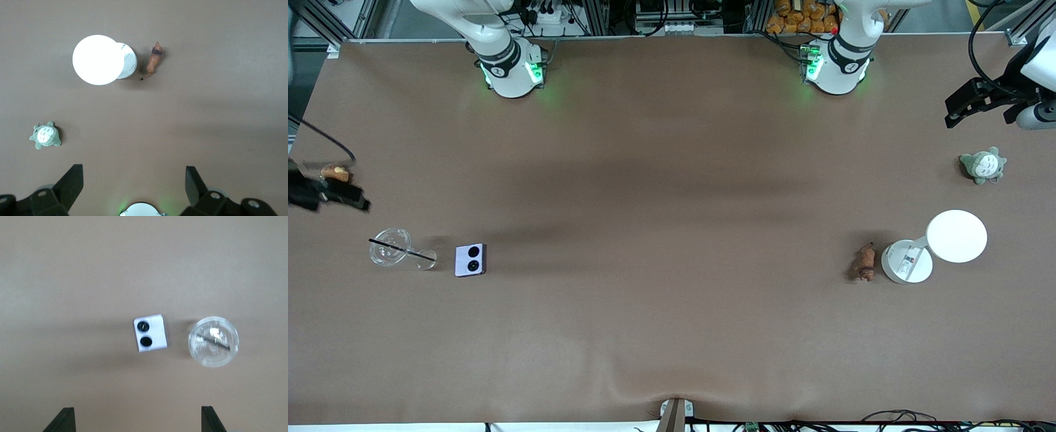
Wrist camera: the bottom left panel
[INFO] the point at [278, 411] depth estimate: 558 millimeters.
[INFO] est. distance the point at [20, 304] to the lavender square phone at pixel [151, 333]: 357 millimeters.
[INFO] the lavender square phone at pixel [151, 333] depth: 562 millimeters.
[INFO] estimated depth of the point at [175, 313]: 554 millimeters.
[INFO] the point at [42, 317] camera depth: 582 millimeters.
